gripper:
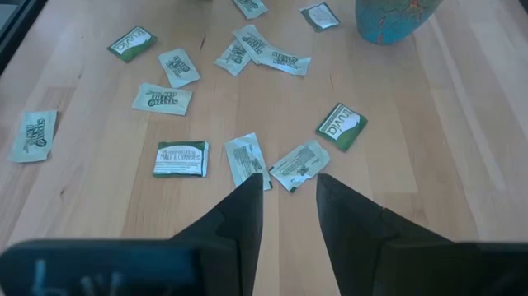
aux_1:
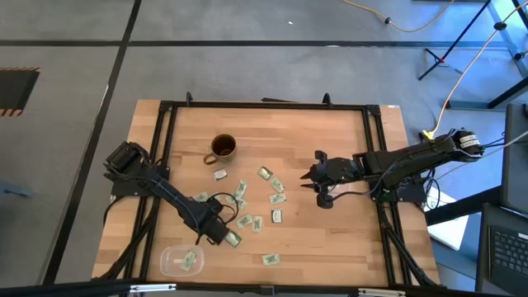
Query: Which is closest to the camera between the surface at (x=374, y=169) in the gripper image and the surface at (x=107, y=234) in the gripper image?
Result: The surface at (x=107, y=234) in the gripper image
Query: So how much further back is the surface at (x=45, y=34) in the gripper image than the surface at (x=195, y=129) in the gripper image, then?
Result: Approx. 6.0 cm
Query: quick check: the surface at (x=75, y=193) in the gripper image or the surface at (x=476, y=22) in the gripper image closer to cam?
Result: The surface at (x=75, y=193) in the gripper image
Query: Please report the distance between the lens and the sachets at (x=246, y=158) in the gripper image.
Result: Approx. 27.4 cm
